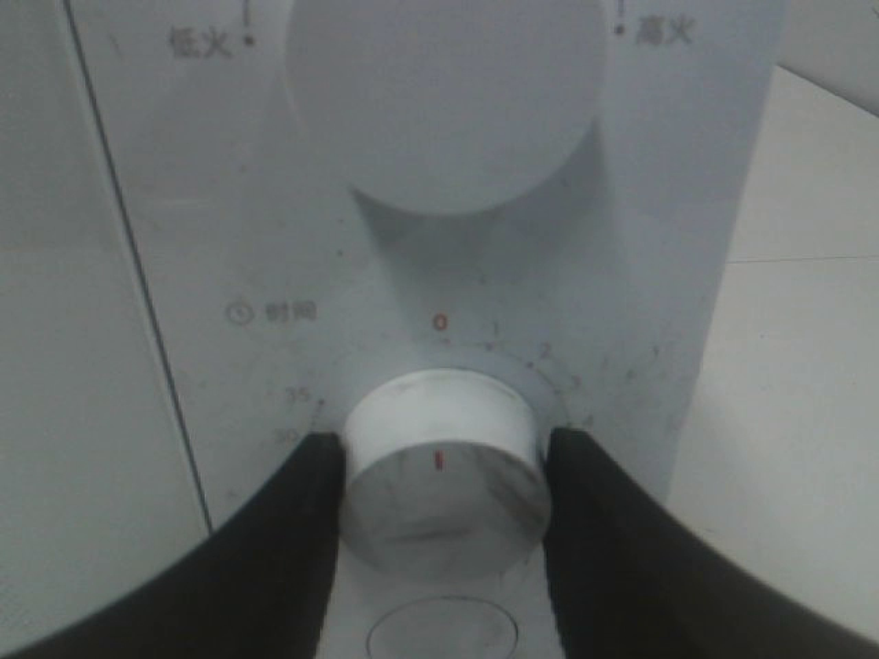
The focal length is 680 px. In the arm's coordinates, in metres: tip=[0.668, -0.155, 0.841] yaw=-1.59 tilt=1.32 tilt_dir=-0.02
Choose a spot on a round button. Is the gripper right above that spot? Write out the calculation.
Round button: at (444, 106)
Where the gripper would land: (439, 481)
Gap right in the picture ≈ -0.002 m
Gap up in the picture ≈ -0.002 m
Picture right, in the arm's axes = (cos(yaw), sin(yaw)) = (cos(-1.59), sin(-1.59)) = (-0.019, -1.000)
Picture up, in the arm's axes = (-sin(yaw), cos(yaw)) = (1.000, -0.019)
Move = gap right × picture right + gap up × picture up = -0.002 × (-0.019, -1.000) + (-0.002) × (1.000, -0.019) = (-0.002, 0.002) m
New position = tip + move = (0.668, -0.155) + (-0.002, 0.002) = (0.666, -0.153) m
Length of the move = √((-0.002)² + 0.002²) = 0.003 m
Lined up (within 0.02 m)? 0.003 < 0.02, so yes
